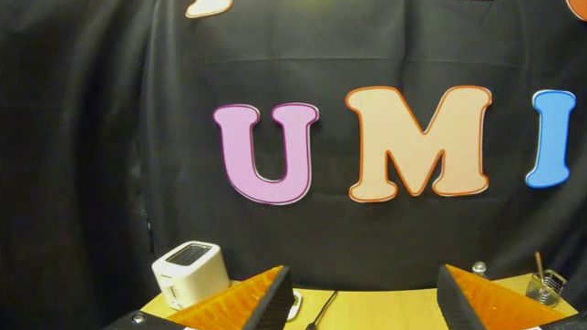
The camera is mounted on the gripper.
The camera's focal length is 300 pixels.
- the spot at pixel (435,38) z-depth (m): 0.595
- lens-to-spot at pixel (530,326) distance (m): 0.061
- the spot at pixel (501,263) depth value (m): 0.641
- estimated 3D distance, the spot at pixel (501,263) to the spot at pixel (277,183) (m): 0.693
- distance the spot at pixel (530,326) to the spot at pixel (435,38) (m): 0.732
